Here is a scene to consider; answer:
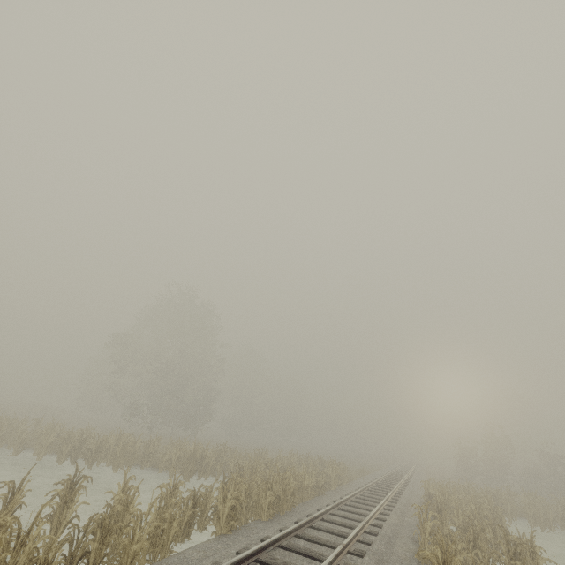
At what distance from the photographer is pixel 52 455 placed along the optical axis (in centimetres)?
1802

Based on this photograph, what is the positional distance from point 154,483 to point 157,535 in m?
9.17

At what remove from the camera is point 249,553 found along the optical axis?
249 inches

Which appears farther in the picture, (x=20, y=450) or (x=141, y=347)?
(x=141, y=347)

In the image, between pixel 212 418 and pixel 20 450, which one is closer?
pixel 20 450

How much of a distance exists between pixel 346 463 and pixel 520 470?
103ft

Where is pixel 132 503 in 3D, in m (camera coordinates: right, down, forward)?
(-4.12, 6.08, 7.77)

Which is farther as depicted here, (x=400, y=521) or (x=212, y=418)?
(x=212, y=418)

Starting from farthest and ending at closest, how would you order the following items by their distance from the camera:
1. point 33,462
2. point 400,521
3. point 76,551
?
point 33,462 → point 400,521 → point 76,551

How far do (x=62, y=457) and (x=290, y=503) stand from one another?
43.3 feet

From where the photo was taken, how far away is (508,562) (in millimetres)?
7660

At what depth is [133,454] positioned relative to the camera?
17.2 meters

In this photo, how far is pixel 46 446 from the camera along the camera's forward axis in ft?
53.7

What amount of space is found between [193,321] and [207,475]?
21.1 m

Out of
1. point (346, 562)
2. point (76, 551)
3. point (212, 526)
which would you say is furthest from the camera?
point (212, 526)

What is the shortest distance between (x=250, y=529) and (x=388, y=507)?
29.6ft
